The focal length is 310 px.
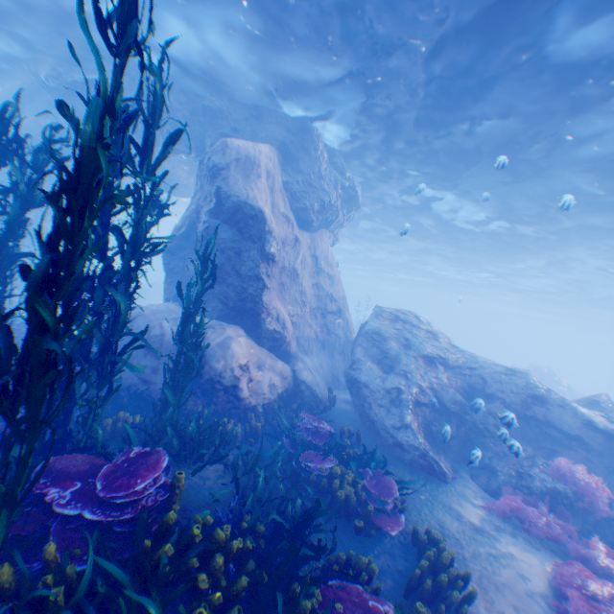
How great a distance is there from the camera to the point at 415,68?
31.9 ft

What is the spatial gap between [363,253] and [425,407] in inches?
1213

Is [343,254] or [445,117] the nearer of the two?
[445,117]

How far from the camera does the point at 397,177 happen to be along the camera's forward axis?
17.1 m

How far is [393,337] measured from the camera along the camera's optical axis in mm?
12625

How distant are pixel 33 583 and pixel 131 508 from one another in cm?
110

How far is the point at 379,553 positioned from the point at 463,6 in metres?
12.5

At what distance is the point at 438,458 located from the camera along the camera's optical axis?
8992 mm

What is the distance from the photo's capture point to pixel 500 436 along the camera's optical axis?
820 centimetres

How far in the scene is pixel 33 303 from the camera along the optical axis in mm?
2736

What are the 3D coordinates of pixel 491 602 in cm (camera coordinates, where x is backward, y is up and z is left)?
(-552, -530, -332)

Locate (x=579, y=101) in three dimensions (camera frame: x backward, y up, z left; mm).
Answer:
(-9352, 6268, -8314)

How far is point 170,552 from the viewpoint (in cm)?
341

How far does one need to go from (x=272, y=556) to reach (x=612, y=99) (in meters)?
14.3

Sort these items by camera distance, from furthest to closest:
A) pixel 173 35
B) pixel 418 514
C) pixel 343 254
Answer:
pixel 343 254 > pixel 173 35 > pixel 418 514

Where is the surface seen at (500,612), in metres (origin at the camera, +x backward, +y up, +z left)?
(-5.37, -5.35, -3.38)

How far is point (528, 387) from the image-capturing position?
10852mm

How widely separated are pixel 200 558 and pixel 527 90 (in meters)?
14.0

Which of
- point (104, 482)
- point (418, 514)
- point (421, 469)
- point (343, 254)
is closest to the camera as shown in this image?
point (104, 482)

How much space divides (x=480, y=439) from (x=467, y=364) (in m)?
3.22

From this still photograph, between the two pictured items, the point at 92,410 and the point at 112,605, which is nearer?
the point at 112,605

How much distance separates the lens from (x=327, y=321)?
14.7 meters

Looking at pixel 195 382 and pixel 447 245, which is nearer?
pixel 195 382
